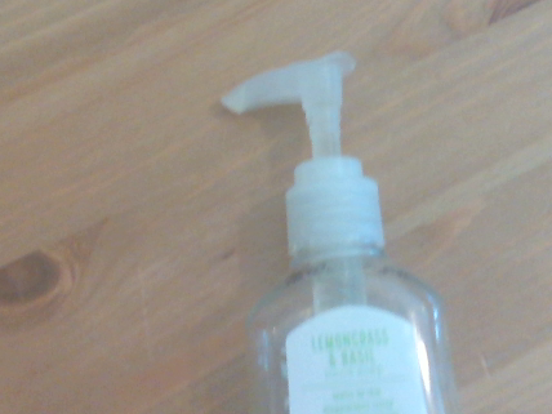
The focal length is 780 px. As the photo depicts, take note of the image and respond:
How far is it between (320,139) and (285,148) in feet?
0.059

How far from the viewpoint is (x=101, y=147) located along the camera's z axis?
0.815 ft

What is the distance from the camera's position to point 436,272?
0.238 meters

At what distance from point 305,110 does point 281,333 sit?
7.2 centimetres

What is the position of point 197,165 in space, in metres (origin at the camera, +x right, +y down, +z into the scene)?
(-0.025, -0.013, 0.247)

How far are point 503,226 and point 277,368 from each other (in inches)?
3.42

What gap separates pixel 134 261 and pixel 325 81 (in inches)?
3.18

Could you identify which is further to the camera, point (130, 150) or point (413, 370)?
point (130, 150)

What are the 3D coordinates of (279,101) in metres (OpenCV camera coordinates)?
(0.001, -0.034, 0.248)

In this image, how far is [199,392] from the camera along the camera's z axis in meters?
0.231

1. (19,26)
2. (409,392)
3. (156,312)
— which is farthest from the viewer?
(19,26)

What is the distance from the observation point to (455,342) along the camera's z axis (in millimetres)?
233

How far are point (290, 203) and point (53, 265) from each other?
77mm

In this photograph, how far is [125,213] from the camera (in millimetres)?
244

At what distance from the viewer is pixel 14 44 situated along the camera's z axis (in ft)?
0.843

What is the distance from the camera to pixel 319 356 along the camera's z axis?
19.8cm

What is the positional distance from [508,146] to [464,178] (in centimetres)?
1.8

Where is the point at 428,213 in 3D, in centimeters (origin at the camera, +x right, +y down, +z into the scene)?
(4.8, 0.2, 24.2)

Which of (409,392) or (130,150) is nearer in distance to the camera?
(409,392)

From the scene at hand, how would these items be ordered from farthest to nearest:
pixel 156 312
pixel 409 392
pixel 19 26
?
pixel 19 26
pixel 156 312
pixel 409 392

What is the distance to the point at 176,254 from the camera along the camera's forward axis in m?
0.241

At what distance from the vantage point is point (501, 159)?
0.807 ft
